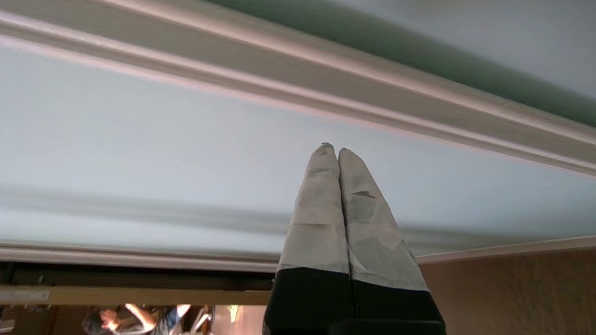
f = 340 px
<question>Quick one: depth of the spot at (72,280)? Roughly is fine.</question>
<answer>96 centimetres</answer>
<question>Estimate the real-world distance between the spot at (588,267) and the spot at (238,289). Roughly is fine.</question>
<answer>95 centimetres</answer>
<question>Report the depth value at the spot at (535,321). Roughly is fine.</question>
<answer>59 centimetres</answer>
